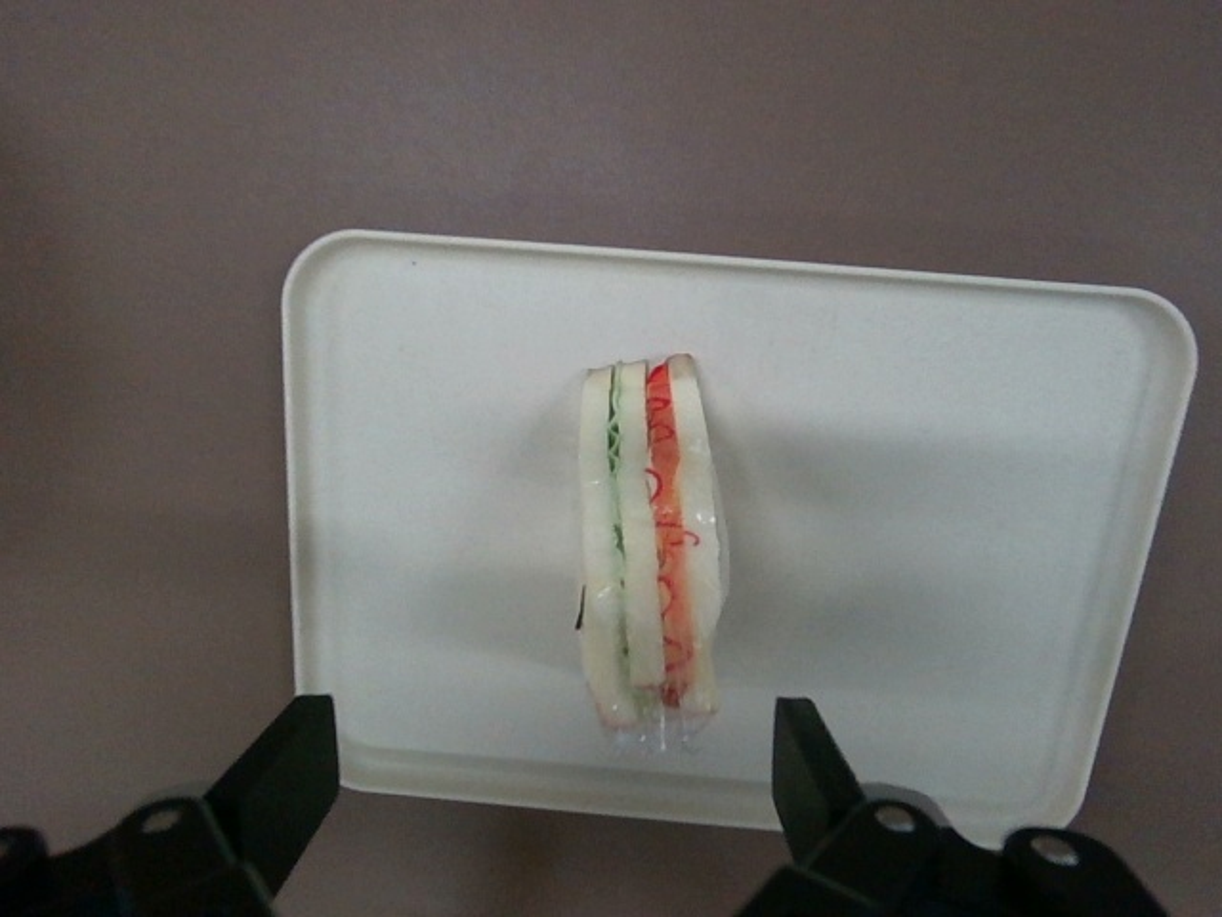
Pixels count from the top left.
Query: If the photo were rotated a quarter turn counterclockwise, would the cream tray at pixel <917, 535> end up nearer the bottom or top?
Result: top
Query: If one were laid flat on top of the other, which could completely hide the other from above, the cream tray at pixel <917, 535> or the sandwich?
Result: the cream tray
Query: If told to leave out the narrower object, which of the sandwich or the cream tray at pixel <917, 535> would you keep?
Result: the cream tray
